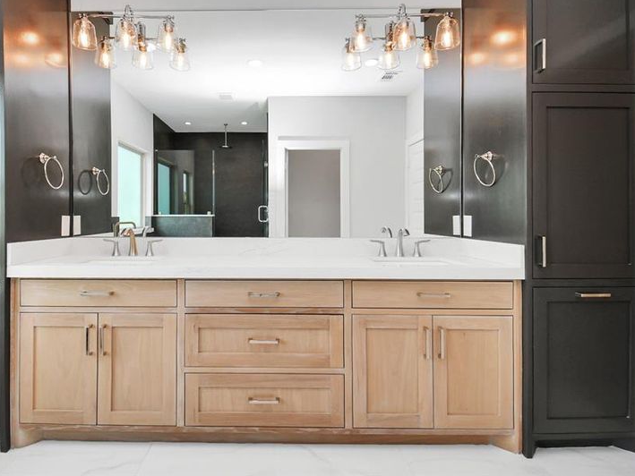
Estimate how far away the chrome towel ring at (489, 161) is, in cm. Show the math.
Edge pixels: (487, 151), (487, 187)
True span ≈ 17.2 cm
Apparent span = 187 − 151 = 36 px
Focal length ≈ 440 px
Distance from the camera = focal length × true span / apparent span = 440 × 17.2 / 36 = 210.2 cm
